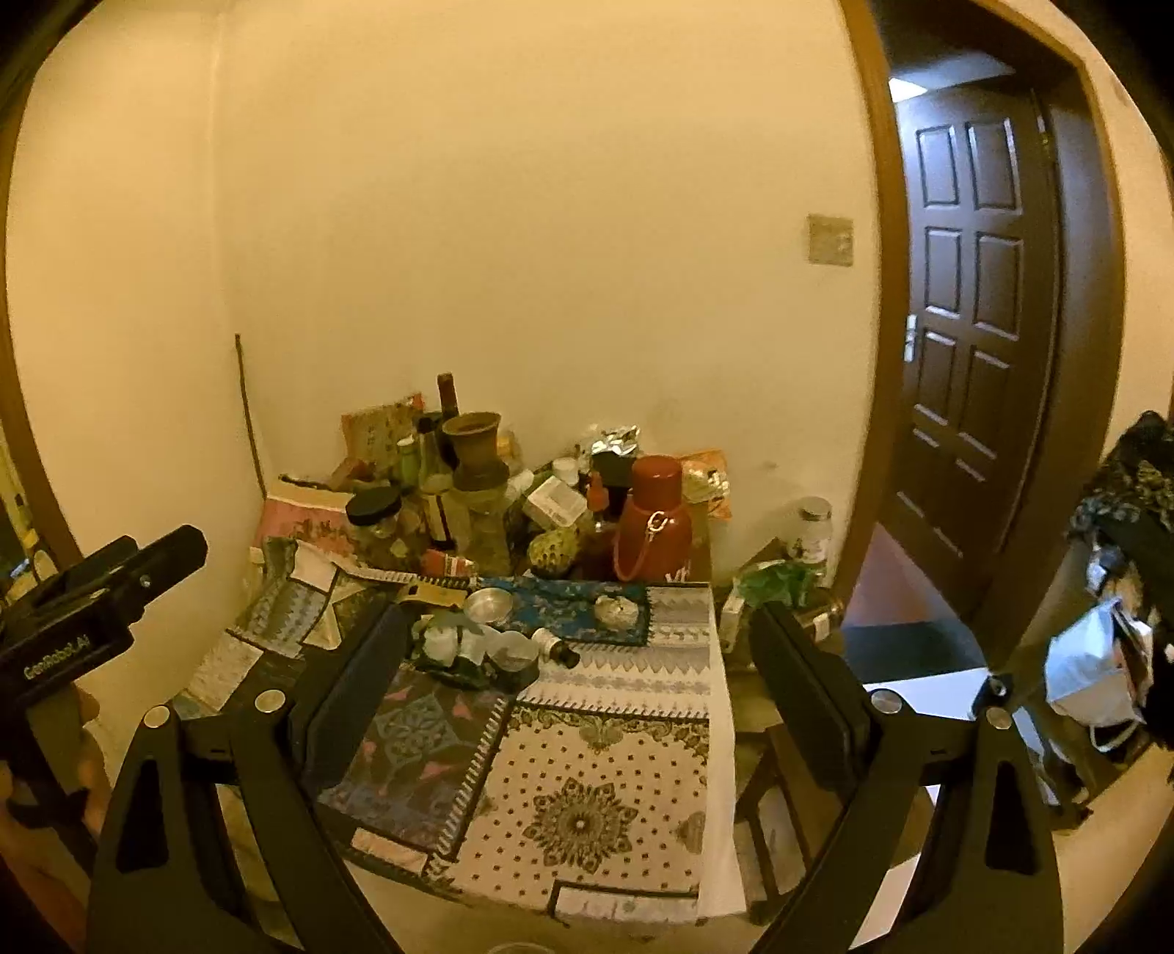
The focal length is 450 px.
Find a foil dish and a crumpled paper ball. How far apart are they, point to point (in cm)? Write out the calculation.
Foil dish: pixel (489, 606), depth ≈ 58.6 cm
Crumpled paper ball: pixel (617, 611), depth ≈ 53.4 cm
Gap across the image ≈ 16.7 cm
Depth gap = 58.6 − 53.4 = 5.2 cm
Distance = √(gap across the image² + depth gap²) = √(16.7² + 5.2²) = 17.5 cm
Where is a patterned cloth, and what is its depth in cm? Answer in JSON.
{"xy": [588, 793], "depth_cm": 35.7}
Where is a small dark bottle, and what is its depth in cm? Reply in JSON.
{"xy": [556, 648], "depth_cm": 50.4}
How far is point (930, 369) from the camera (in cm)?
128.3
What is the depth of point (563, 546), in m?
0.648
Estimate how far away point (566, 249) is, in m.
0.699
